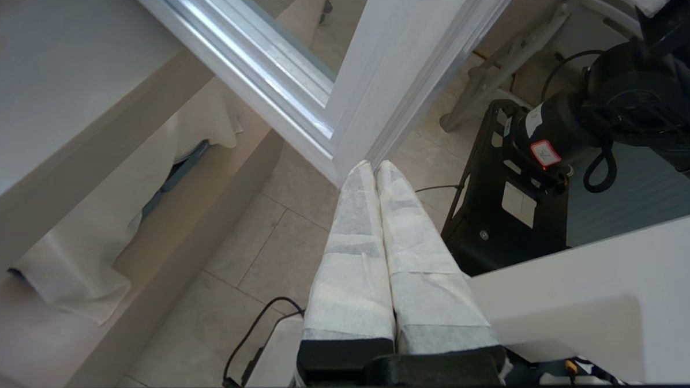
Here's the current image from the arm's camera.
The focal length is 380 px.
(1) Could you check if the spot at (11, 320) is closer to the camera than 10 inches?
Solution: no
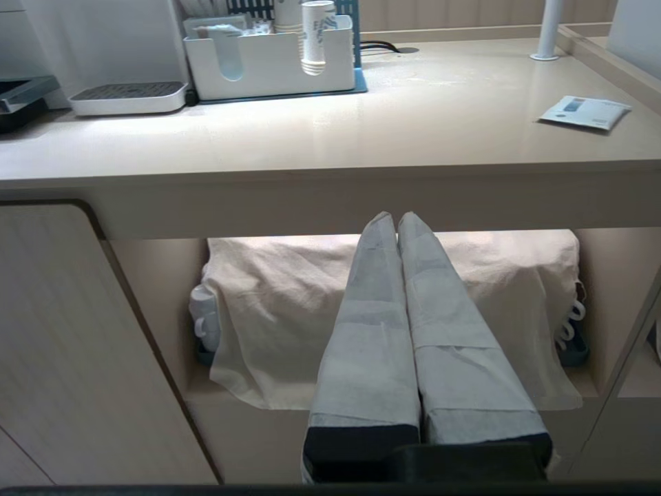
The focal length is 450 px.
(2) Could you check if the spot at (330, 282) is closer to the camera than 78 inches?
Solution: yes
